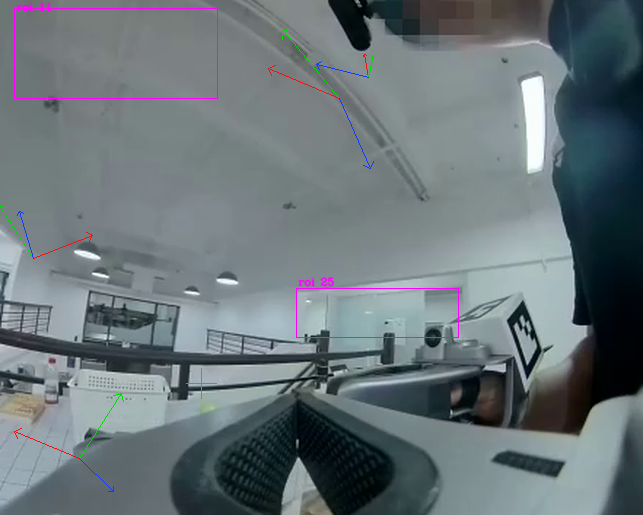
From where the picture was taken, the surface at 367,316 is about 5.5m away.
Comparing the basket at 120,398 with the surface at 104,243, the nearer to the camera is the basket at 120,398.
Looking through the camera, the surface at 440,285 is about 4.6m away.
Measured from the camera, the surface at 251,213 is 4.3m away.
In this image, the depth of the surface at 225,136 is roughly 2.6m.
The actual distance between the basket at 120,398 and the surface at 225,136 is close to 3.0m.
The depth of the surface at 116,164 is 2.6m.
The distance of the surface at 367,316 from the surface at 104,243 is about 7.7m.
